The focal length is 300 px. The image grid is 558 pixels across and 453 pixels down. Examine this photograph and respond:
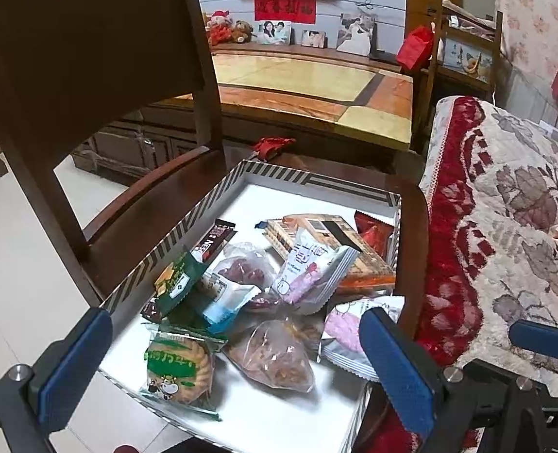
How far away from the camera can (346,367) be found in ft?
0.60

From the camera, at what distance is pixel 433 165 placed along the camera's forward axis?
1.793 ft

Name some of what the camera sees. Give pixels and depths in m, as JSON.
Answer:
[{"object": "low wooden table", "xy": [312, 84], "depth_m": 0.841}, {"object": "green cookie packet", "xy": [181, 367], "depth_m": 0.182}, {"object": "striped shallow box", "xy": [287, 426], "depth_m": 0.185}]

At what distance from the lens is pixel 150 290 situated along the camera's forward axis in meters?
0.27

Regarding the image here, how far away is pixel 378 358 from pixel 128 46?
0.41 m

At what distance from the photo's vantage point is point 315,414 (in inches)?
7.57

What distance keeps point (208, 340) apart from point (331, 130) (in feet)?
1.74

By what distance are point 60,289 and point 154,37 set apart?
81.3 cm

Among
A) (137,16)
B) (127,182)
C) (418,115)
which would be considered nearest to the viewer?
(137,16)

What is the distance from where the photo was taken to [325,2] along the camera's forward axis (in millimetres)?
1583

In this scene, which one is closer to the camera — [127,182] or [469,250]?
[469,250]

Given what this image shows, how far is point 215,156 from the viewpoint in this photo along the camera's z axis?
50.3 cm

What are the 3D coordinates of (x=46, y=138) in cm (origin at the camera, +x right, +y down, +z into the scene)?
(-23.9, -9.4, 23.2)

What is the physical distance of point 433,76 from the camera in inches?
47.07

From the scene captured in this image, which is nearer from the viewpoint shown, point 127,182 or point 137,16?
point 137,16

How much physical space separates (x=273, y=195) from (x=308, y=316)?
21.7 centimetres

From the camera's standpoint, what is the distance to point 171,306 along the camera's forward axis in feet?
0.68

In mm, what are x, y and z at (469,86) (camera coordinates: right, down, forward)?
(978, -677, 1142)
